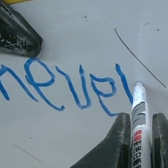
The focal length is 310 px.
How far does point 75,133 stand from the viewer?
0.253 m

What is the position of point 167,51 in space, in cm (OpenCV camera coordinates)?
(5.0, -2.0, 18.2)

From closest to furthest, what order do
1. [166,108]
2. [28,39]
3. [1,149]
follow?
[28,39]
[166,108]
[1,149]

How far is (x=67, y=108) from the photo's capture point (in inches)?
9.38

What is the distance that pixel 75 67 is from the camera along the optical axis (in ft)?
0.681

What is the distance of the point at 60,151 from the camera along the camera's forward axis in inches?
10.60

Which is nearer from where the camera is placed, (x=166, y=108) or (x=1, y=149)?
(x=166, y=108)

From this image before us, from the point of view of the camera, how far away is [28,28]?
187 mm

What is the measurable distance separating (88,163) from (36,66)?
0.133m

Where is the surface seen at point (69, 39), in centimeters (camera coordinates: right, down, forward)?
(-0.8, -2.7, 19.2)

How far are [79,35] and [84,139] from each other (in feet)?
0.319

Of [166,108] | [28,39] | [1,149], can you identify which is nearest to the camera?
[28,39]

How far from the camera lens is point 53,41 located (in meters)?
0.196

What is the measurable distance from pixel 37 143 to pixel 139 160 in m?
0.173

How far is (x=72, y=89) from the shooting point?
22.3cm

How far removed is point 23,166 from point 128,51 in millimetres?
157

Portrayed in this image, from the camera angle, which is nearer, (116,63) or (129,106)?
(116,63)

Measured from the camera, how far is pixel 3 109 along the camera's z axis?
258mm

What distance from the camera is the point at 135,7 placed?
16.9 cm

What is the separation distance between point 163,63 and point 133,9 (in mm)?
41

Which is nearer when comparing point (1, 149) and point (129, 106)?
point (129, 106)

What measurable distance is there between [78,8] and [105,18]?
16mm

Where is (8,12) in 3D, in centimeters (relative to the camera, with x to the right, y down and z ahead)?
(-3.9, -3.8, 17.8)
